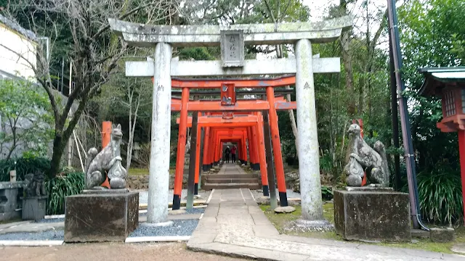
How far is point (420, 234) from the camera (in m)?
5.521
